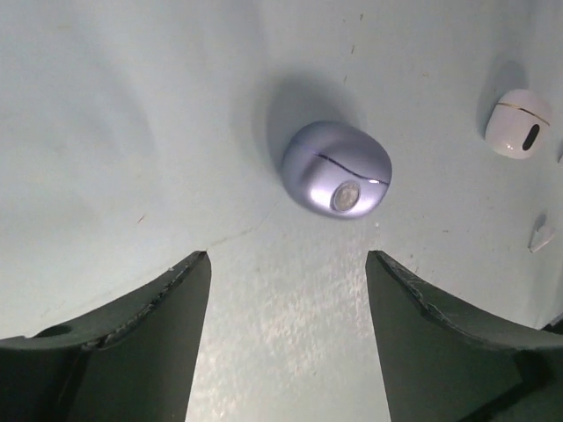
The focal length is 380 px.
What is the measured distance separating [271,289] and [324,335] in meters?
0.070

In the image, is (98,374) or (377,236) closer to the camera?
(98,374)

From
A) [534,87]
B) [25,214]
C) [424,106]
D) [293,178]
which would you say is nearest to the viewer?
[25,214]

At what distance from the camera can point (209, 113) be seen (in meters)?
0.168

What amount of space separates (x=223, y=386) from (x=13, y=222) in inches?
6.09

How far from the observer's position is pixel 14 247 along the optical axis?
15.1cm

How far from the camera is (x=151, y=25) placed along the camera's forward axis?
0.473ft

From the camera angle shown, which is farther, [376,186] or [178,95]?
[376,186]

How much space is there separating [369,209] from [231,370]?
13.2cm

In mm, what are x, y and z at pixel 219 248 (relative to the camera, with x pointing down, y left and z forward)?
(19, 32, 197)

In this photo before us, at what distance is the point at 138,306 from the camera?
0.299 feet

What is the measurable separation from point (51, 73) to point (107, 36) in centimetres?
2.4

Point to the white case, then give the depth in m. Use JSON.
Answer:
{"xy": [518, 123], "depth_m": 0.249}

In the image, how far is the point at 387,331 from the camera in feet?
0.381

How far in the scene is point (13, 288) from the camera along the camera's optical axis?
0.157 m

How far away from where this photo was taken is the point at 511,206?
0.326 m

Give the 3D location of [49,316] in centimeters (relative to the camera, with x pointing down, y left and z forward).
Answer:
(4.6, 10.2, 16.8)

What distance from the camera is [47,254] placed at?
0.158m
